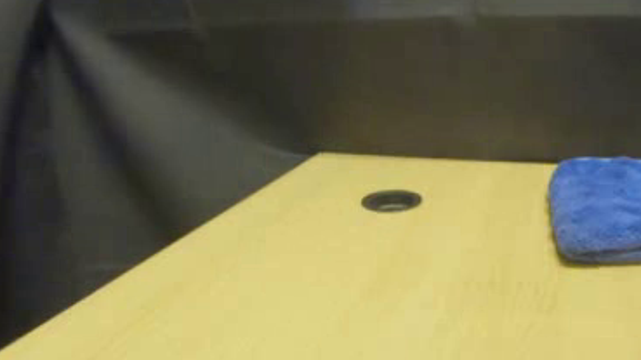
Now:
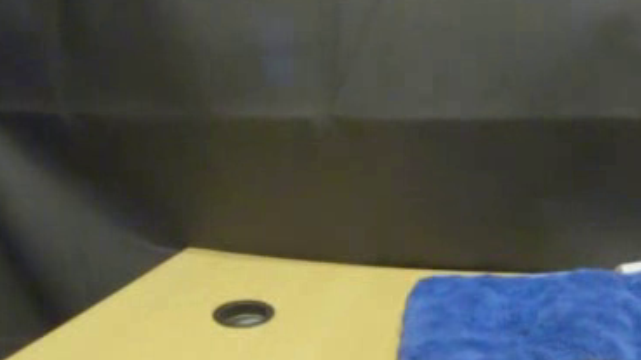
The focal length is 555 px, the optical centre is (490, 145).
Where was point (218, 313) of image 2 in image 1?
[365, 202]
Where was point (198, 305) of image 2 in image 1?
[341, 200]
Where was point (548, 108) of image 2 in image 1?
out of view
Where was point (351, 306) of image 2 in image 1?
[496, 191]
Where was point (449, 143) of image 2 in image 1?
[582, 43]
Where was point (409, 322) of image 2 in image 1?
[559, 195]
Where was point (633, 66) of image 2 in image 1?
out of view
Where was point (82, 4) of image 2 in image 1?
out of view
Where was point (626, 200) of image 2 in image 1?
out of view
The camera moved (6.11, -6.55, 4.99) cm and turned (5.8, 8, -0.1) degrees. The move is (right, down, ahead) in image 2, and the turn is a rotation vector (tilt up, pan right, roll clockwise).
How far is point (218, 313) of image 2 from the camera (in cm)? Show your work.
Match in image 1: (365, 202)
Lens distortion: too large to triangulate
Depth ≈ 45.5 cm
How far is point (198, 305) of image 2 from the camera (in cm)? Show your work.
Match in image 1: (341, 200)
Lens distortion: too large to triangulate
Depth ≈ 46.9 cm
